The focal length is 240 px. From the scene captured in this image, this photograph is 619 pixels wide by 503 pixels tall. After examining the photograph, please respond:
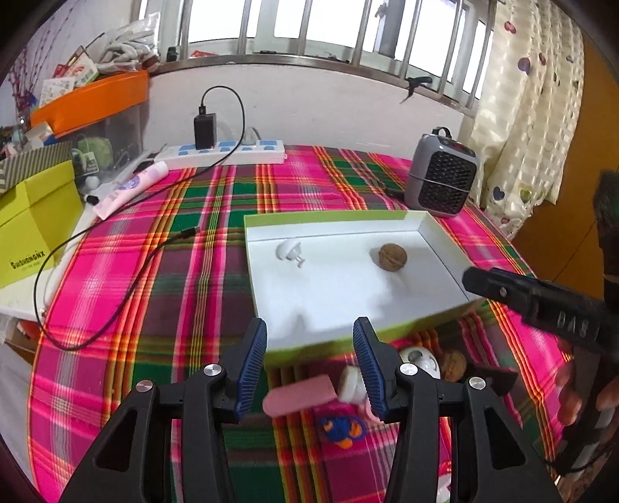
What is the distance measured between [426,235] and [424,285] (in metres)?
0.091

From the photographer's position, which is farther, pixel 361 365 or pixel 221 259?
pixel 221 259

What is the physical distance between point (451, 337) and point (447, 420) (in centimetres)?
8.4

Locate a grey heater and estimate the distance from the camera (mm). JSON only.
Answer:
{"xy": [441, 174], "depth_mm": 299}

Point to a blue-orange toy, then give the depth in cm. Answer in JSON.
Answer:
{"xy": [341, 430], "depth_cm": 12.3}

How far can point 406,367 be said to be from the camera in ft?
0.248

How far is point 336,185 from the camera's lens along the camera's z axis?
1.235 ft

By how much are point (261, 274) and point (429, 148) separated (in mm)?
286

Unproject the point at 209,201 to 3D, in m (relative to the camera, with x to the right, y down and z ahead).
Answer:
(-0.139, -0.085, 0.302)

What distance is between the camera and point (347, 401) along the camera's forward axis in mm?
139

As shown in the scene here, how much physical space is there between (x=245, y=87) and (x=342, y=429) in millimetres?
615

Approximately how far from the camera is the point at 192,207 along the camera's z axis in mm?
288

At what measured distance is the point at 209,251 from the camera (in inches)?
9.31

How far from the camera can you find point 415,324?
0.173 m

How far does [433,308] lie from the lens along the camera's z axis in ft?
0.726

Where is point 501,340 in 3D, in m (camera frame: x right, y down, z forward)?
(0.223, 0.090, 0.199)

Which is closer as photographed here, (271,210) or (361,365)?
(361,365)

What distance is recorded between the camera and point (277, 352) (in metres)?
0.141

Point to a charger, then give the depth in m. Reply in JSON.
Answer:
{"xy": [205, 131], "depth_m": 0.354}

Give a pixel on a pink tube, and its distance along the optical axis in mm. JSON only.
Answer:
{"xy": [130, 190], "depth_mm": 274}

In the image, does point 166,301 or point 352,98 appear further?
point 352,98

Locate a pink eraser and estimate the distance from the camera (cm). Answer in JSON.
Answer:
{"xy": [298, 396], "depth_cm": 13.3}

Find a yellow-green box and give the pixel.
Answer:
[35,221]
